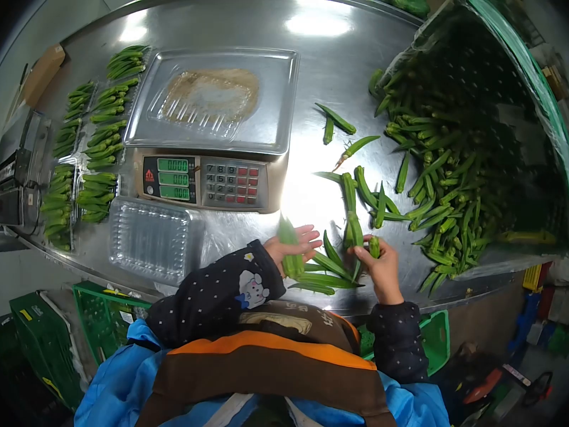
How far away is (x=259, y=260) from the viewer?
0.32 metres

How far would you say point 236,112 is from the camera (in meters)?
0.36

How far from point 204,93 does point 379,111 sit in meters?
0.42

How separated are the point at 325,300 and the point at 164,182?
1.438 ft

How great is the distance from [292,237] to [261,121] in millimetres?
216

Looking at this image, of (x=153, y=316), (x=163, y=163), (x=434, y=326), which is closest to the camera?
(x=153, y=316)

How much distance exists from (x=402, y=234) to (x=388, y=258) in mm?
173

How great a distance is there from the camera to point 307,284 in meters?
0.46

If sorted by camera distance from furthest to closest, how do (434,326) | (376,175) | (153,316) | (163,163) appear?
1. (434,326)
2. (376,175)
3. (163,163)
4. (153,316)

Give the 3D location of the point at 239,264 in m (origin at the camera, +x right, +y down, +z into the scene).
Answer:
(-0.065, 0.074, 0.308)

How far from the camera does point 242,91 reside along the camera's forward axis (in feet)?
1.19

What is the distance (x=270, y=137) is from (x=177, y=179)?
0.694 feet

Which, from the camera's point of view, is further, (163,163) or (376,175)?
(376,175)

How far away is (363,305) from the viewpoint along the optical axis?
472 mm

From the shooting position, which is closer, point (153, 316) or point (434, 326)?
point (153, 316)

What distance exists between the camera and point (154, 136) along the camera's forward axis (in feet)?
1.16

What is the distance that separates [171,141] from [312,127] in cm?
31.2

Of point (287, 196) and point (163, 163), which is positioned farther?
point (287, 196)

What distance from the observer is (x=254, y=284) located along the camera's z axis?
30.6 centimetres

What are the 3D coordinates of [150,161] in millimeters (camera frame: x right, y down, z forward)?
(-281, -107, 386)

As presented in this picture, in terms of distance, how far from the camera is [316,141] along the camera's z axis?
0.49 m

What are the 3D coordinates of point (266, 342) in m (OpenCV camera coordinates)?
(-0.021, 0.139, 0.206)

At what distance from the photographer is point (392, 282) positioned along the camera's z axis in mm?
345
